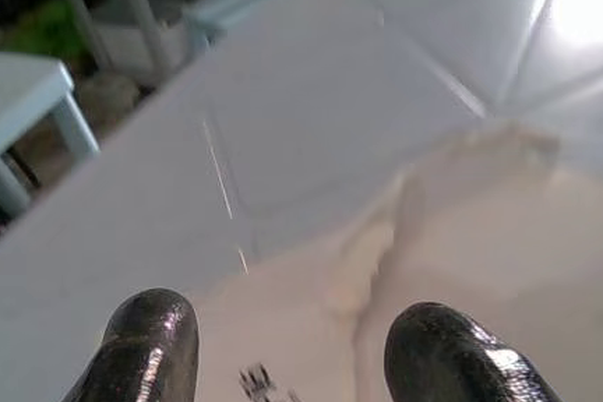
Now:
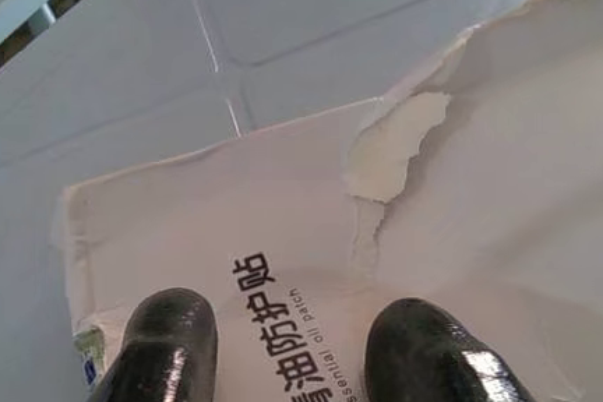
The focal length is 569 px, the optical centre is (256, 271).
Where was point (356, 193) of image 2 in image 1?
moved
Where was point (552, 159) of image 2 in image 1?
[520, 327]
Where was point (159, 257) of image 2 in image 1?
hidden
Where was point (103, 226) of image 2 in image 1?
hidden
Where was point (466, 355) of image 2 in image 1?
on the gripper
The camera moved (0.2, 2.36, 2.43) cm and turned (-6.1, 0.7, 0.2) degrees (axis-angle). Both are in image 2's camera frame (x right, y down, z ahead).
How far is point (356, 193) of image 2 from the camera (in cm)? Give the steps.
Same point in image 1: it moved, so can't triangulate
Depth ≈ 13.2 cm
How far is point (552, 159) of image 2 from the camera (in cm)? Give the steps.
Same point in image 1: (520, 327)
Lens distortion: small
With the camera's turn undone = (520, 327) rotated by (6.1, -0.7, -0.2) degrees = (510, 265)
Disparity in y = 265 − 159 = 106 px
Pixels from centre = 265 − 271 = -6 px
Depth = (focal length × move down − pixels from centre × move ahead) / disparity = (569 × 2.36 − (-6) × 2.43) / 106 = (1342.84 − (-14.58)) / 106 = 1357.42 / 106 = 12.8 cm
